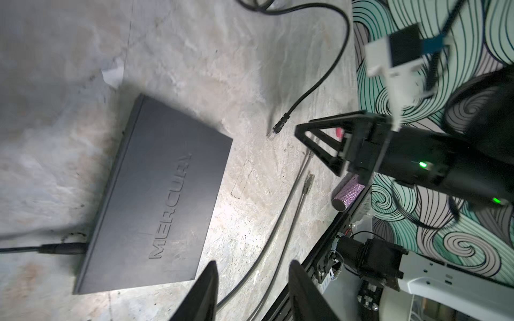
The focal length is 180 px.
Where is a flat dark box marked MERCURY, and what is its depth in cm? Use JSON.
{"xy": [164, 192], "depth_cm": 17.5}
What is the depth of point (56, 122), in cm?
14.0
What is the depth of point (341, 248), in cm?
45.1
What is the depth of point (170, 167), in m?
0.176
